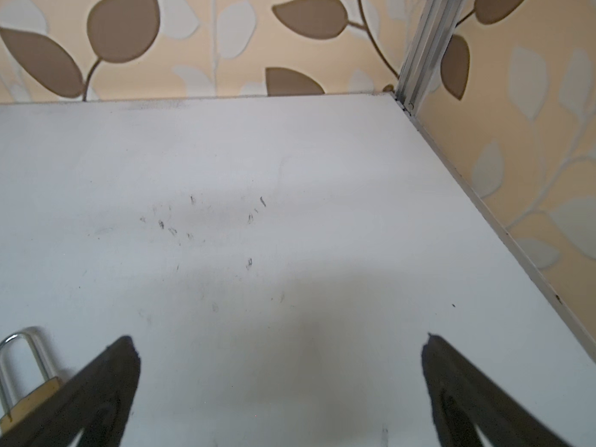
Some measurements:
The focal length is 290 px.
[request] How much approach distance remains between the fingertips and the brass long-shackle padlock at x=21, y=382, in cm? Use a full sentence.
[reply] Looking down the gripper's axis, the fingertips are behind the brass long-shackle padlock at x=21, y=382 by 5.0 centimeters.
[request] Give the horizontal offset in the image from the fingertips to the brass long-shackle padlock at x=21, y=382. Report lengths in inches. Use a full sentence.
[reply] The left/right displacement of the brass long-shackle padlock at x=21, y=382 relative to the tool tip is 6.4 inches to the left.
